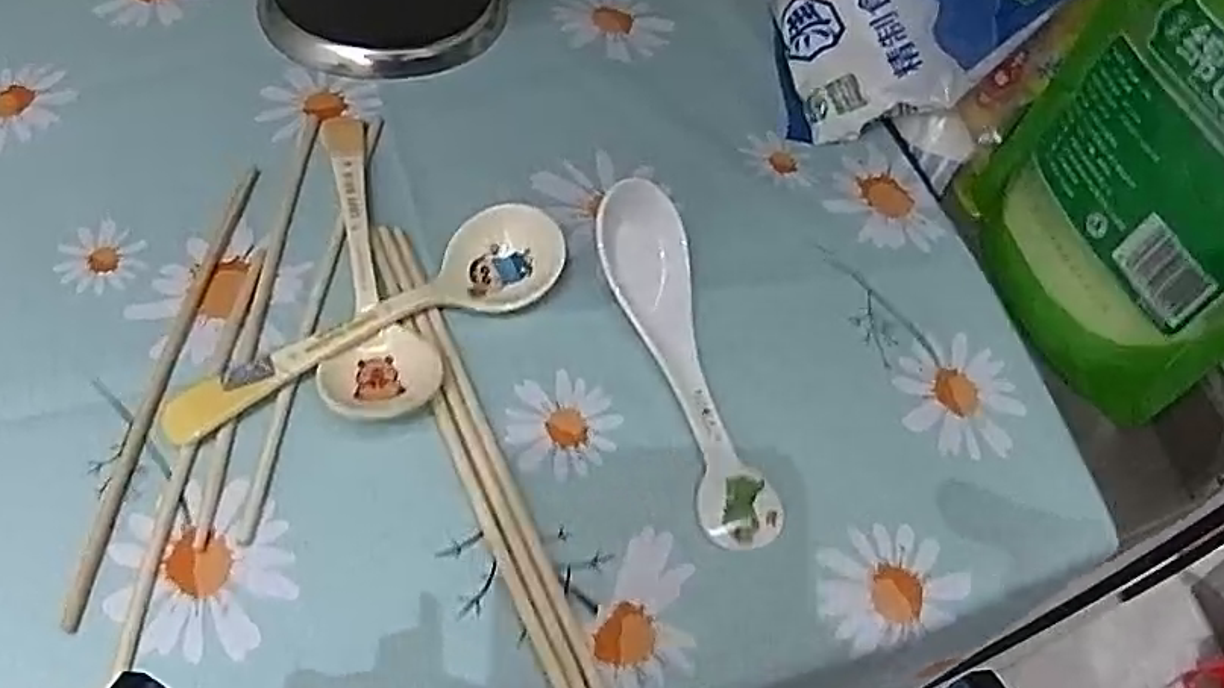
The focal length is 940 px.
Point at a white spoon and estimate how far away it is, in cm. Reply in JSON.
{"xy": [646, 255], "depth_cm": 34.5}
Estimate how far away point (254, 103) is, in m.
0.37
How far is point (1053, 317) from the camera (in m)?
0.37
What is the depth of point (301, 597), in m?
0.28
